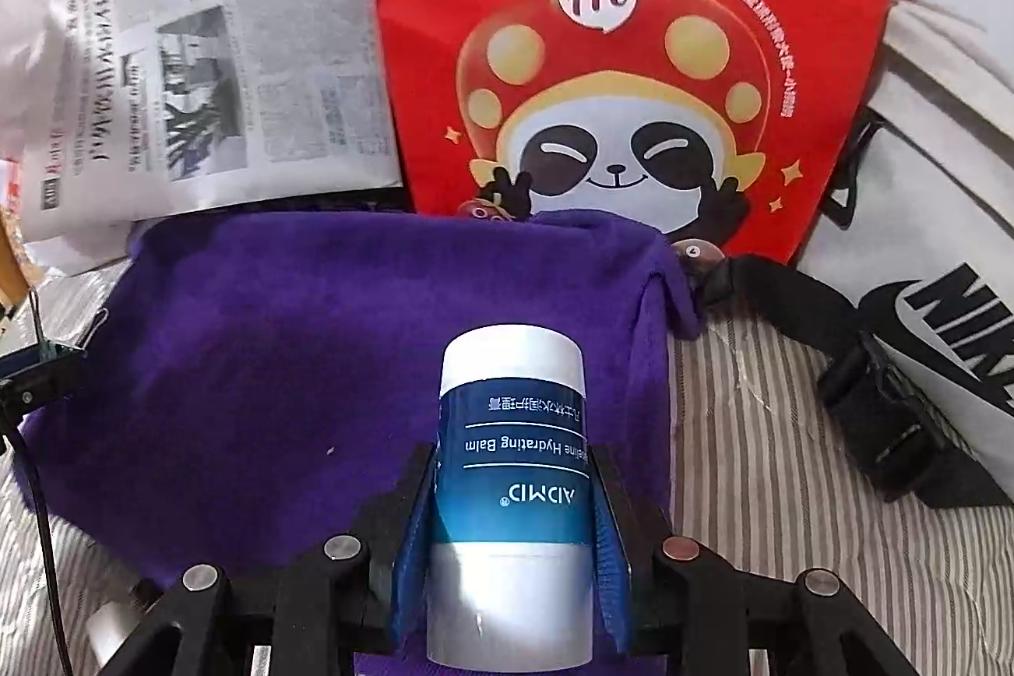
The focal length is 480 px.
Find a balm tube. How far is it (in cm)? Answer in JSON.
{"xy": [512, 495], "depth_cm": 8.8}
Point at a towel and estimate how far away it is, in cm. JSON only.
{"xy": [261, 376], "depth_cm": 23.0}
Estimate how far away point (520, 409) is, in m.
0.099
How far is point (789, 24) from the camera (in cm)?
14.4
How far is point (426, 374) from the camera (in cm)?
22.8
